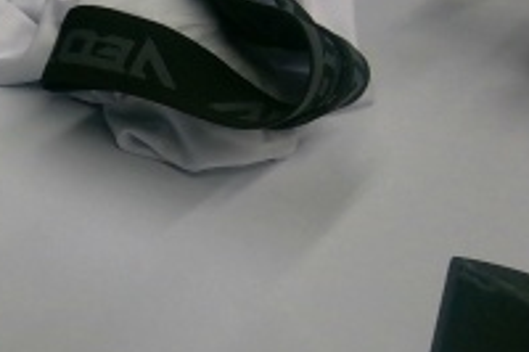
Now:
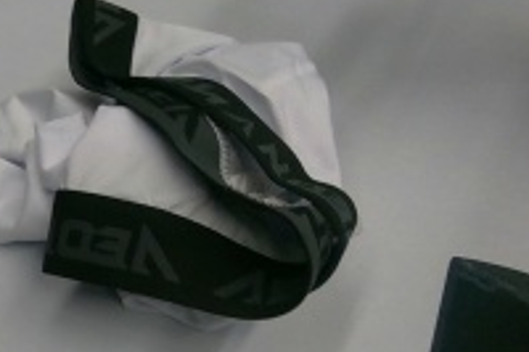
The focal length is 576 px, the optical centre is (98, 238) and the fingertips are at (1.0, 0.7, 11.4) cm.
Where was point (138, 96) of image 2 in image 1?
out of view
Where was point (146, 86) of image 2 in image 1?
out of view
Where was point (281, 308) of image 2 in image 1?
[276, 124]
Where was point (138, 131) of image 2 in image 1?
out of view
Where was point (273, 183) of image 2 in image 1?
[285, 17]
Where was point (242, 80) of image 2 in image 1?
out of view
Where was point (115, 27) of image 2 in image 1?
out of view
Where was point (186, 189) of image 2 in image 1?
[197, 15]
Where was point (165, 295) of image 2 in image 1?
[158, 97]
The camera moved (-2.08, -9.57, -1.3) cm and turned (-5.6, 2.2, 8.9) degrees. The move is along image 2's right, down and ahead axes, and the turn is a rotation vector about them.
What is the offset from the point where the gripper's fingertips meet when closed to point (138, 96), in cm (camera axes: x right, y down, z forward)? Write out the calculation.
Match in image 1: out of view, so can't triangulate
Depth: about 24.9 cm
Right of the camera = (x - centre x) * depth / focal length = (138 - 98) * 24.9 / 576 = 1.7 cm
Down from the camera = (y - centre y) * depth / focal length = (96 - 238) * 24.9 / 576 = -6.1 cm
From the fingertips = (right, down, depth) - fingertips = (1.7, -6.1, 24.9) - (1.0, 0.7, 11.4) = (0.7, -6.8, 13.5) cm
Between the fingers? no
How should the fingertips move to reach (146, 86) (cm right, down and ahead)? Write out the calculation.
Match in image 1: out of view, so can't triangulate
Depth: about 25.9 cm
Right of the camera = (x - centre x) * depth / focal length = (146 - 98) * 25.9 / 576 = 2.2 cm
Down from the camera = (y - centre y) * depth / focal length = (86 - 238) * 25.9 / 576 = -6.8 cm
From the fingertips = (right, down, depth) - fingertips = (2.2, -6.8, 25.9) - (1.0, 0.7, 11.4) = (1.2, -7.5, 14.5) cm
Between the fingers? no
